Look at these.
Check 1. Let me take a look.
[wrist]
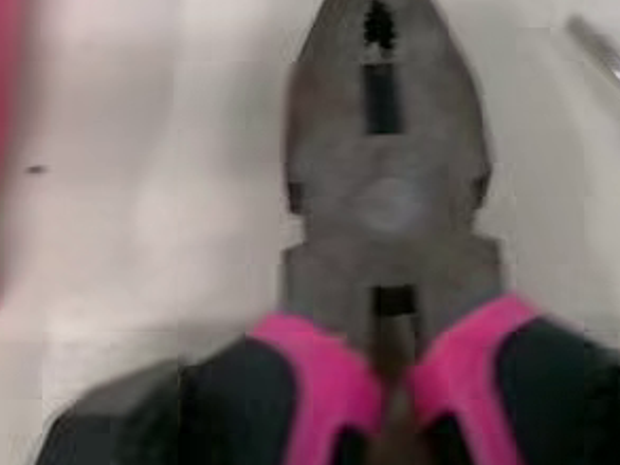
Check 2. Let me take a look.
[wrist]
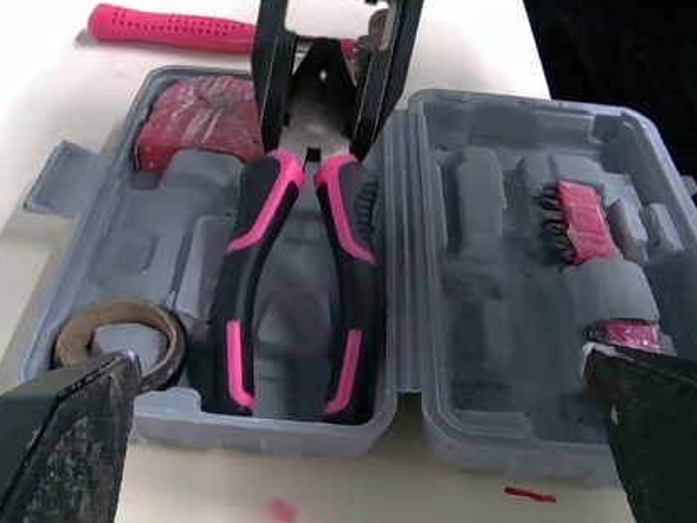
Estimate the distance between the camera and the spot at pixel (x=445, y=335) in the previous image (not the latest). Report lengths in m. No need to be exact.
About 0.09 m
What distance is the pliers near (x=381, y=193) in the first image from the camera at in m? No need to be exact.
About 0.11 m
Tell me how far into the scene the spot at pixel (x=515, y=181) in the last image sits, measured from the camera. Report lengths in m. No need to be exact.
About 0.30 m
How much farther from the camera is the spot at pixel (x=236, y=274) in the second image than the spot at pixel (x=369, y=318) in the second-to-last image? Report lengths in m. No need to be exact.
0.12 m
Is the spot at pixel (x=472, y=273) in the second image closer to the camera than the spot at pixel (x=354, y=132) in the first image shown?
No
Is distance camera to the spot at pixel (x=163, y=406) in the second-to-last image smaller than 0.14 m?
Yes
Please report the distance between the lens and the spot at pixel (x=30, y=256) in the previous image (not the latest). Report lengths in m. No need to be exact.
About 0.12 m
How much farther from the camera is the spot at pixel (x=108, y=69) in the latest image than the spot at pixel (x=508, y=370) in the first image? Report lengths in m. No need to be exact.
0.28 m
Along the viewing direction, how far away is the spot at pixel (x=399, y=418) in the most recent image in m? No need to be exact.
About 0.22 m
